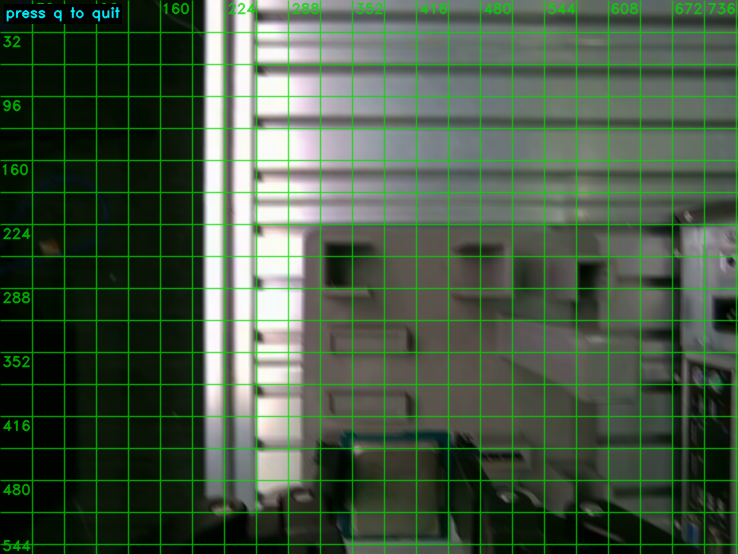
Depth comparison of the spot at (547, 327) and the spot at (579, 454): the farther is the spot at (579, 454).
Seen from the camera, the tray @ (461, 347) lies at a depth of 33.3 cm.
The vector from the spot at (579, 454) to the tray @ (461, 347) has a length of 11.9 cm.
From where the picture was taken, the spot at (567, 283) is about 30.1 cm away.
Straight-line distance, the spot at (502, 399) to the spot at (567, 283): 9.8 cm.
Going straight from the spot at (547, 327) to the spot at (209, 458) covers 25.6 cm.
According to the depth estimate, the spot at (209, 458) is 33.6 cm from the camera.
